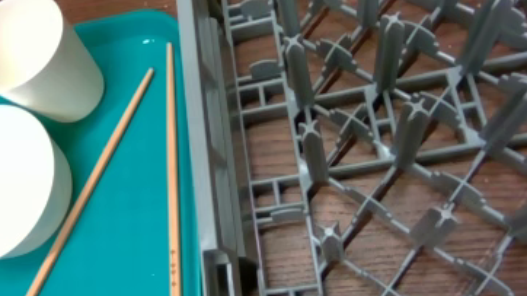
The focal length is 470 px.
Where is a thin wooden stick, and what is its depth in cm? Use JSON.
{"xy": [143, 88], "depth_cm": 37.9}
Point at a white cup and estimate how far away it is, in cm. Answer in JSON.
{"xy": [40, 86], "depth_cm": 32.9}
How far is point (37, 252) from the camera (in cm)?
36.4
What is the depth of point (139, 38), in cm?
40.0
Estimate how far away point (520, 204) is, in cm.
28.2
